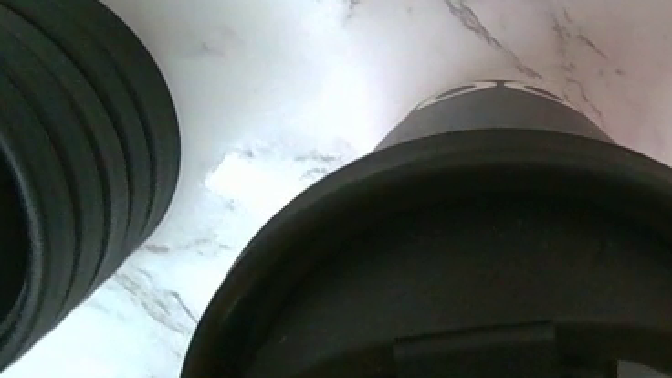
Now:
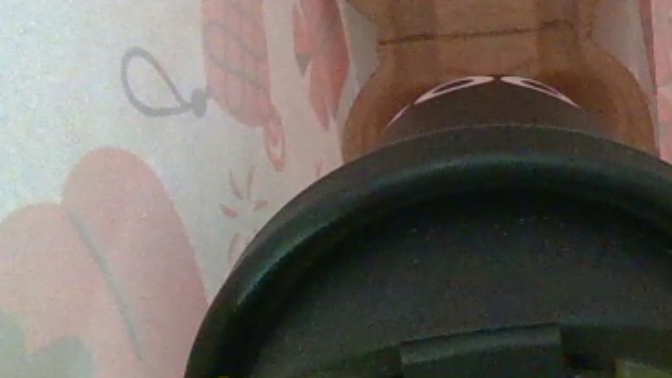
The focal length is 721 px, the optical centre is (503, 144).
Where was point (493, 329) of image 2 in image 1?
moved
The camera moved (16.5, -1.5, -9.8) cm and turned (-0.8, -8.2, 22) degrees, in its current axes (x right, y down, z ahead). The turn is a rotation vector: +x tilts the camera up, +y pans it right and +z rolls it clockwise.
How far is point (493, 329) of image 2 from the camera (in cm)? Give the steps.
Same point in image 1: it moved, so can't triangulate
Depth by eye ≈ 7.1 cm
